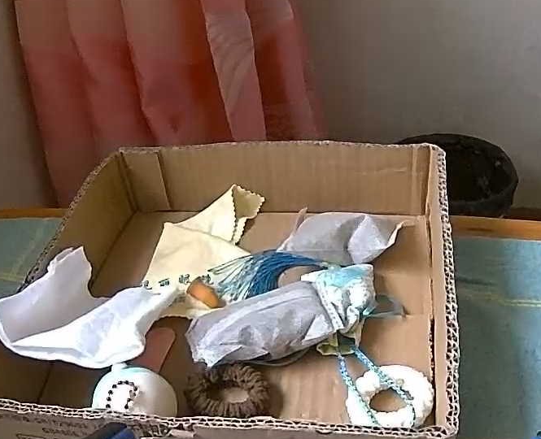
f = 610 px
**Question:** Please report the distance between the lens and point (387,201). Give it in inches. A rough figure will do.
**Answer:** 18 inches.

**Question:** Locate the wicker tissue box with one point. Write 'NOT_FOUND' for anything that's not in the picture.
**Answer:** NOT_FOUND

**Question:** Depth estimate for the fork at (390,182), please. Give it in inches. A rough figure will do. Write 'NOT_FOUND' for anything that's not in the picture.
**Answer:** NOT_FOUND

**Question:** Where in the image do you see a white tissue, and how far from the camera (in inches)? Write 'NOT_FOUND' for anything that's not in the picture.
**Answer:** (69,319), 14 inches

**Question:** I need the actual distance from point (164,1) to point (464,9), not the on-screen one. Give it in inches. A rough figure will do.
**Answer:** 23 inches.

